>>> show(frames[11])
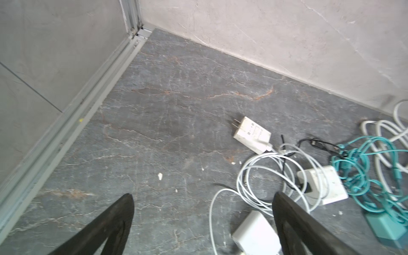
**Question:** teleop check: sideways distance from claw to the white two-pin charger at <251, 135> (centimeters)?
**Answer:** right 9.1 cm

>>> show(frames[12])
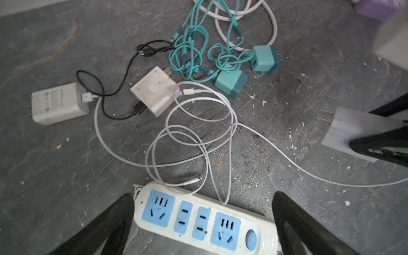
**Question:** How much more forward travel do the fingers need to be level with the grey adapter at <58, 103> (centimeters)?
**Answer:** approx. 13.7 cm

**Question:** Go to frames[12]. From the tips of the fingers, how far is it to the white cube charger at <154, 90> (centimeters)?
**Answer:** approx. 17.6 cm

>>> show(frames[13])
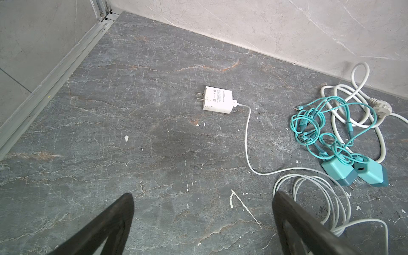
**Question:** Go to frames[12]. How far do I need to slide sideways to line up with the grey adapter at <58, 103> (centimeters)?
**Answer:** left 21.0 cm

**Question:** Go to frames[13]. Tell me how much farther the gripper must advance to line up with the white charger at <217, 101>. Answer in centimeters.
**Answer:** approx. 21.2 cm

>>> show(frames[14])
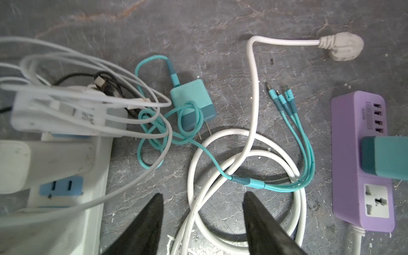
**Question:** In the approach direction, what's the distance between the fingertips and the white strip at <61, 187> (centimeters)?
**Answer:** approx. 2.9 cm

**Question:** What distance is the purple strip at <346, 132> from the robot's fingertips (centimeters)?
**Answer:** approx. 22.1 cm

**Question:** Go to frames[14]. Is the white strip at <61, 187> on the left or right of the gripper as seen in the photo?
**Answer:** left

